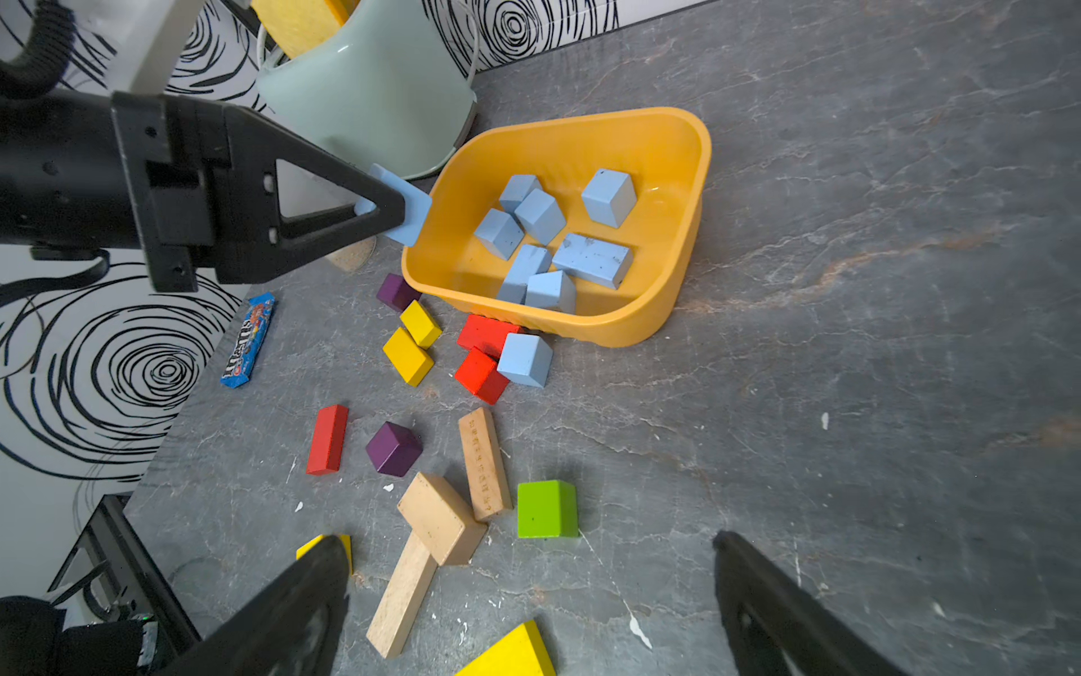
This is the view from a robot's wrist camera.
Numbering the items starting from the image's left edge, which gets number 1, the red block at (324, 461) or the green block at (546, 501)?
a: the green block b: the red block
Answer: b
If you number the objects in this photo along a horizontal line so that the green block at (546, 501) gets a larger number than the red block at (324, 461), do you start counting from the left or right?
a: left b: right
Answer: a
